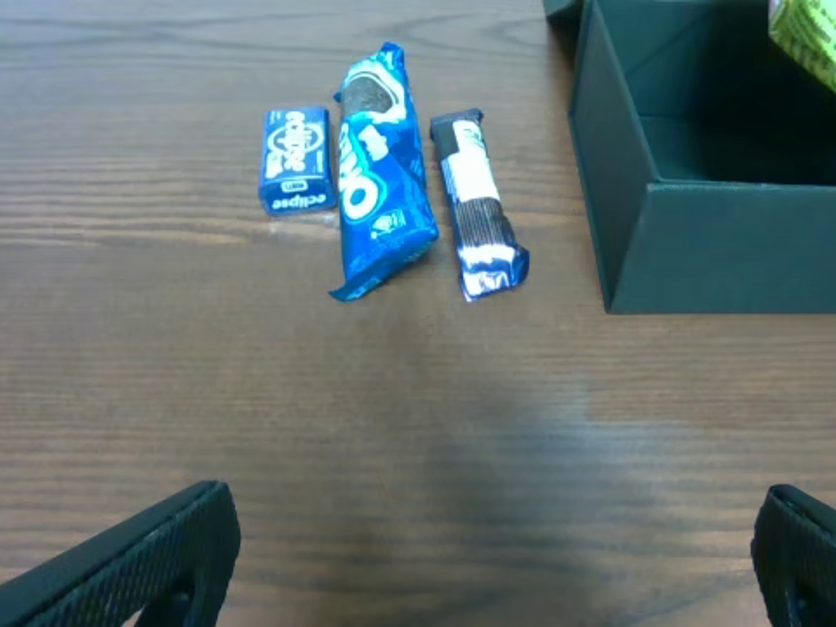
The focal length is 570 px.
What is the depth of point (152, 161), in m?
0.35
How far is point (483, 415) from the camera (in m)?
0.24
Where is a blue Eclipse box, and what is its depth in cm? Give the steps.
Position in the image: (296, 175)
Edges: (262, 164), (330, 158)
Span in pixels = sqrt((330 - 262)**2 + (164 - 158)**2) = 68 px
True span ~ 3.7 cm
Depth = focal length * true span / span in pixels = 570 * 3.7 / 68 = 31.0 cm
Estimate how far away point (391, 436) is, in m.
0.23
